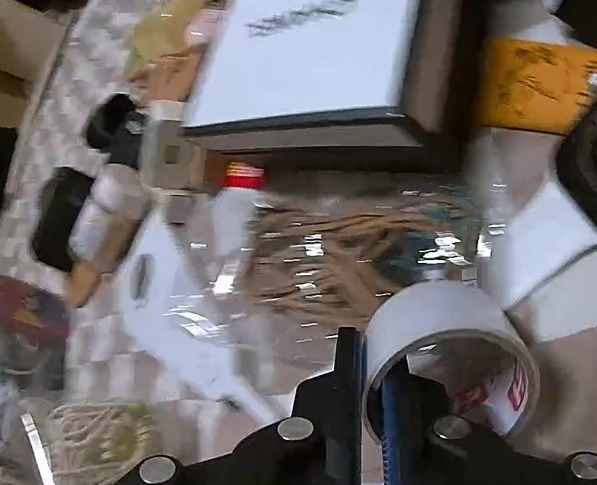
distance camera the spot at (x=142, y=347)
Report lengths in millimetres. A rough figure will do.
291 mm
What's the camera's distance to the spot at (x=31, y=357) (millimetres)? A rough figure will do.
367 mm
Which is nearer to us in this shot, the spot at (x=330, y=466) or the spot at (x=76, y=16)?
the spot at (x=330, y=466)
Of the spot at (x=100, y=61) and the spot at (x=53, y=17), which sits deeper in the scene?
the spot at (x=53, y=17)
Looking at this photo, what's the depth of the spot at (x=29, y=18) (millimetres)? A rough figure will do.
852 mm
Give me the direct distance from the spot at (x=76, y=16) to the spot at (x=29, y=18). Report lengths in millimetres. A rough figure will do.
128 mm
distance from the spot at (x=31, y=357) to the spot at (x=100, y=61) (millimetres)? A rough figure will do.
451 mm
